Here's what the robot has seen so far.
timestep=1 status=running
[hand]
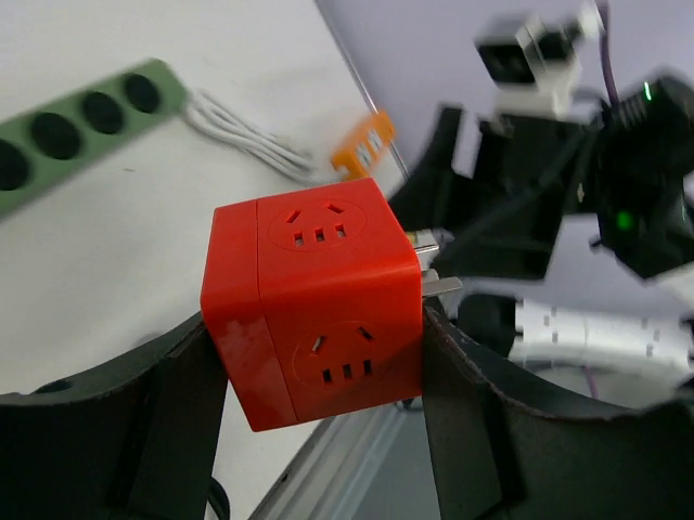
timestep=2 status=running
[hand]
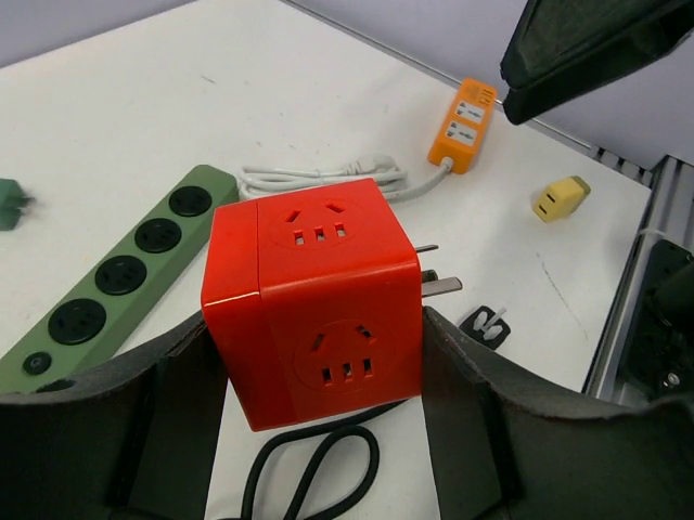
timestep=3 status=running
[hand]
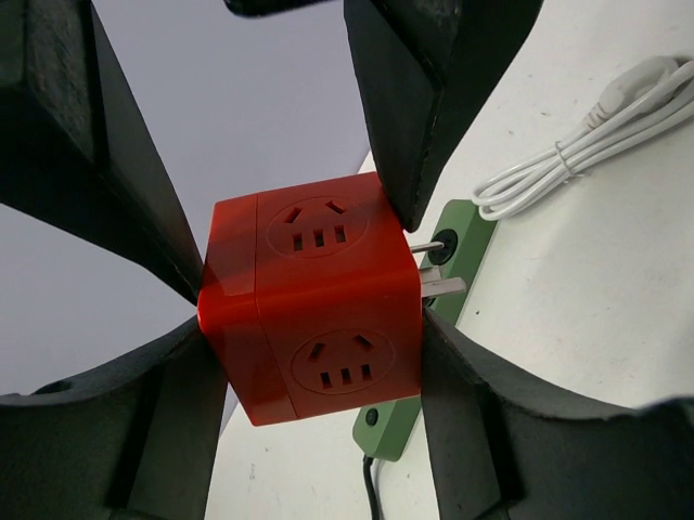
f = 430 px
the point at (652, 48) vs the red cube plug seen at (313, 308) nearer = red cube plug seen at (313, 308)
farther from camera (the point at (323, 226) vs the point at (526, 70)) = point at (526, 70)
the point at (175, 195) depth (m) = 0.121
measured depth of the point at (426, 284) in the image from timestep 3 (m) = 0.149
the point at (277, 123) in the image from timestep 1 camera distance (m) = 0.538
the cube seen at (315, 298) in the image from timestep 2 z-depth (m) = 0.111
